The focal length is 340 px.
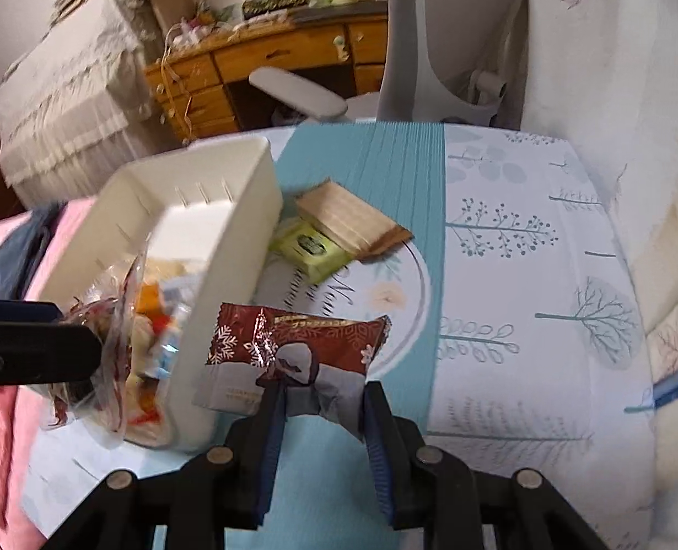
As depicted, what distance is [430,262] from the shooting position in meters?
0.314

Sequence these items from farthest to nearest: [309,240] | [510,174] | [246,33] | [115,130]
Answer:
[115,130] → [246,33] → [510,174] → [309,240]

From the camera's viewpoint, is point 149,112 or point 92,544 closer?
point 92,544

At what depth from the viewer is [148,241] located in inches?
15.93

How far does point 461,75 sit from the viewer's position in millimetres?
536

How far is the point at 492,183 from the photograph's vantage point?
37.0 centimetres

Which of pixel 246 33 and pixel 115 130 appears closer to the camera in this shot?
pixel 246 33

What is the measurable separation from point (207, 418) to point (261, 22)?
1.292 meters

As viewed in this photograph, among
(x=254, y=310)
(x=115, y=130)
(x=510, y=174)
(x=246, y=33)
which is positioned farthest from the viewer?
(x=115, y=130)

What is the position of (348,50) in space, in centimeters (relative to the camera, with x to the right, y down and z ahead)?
(4.0, -73.9, 93.1)

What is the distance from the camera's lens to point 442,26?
1.266ft

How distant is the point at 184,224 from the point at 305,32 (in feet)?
2.874

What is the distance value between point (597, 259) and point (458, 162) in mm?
209

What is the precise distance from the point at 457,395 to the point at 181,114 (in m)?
1.441

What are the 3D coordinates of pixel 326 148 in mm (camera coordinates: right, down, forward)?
(-17, -180, 457)

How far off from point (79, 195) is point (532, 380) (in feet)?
6.815

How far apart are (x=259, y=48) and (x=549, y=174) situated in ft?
3.376

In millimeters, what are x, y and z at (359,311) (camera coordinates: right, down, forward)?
(18, 32, 295)

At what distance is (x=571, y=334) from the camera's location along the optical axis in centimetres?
24.7

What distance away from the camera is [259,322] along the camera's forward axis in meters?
0.134

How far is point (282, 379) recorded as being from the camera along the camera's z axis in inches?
4.63

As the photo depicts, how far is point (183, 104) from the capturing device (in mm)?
1153

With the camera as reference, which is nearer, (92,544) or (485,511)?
(92,544)
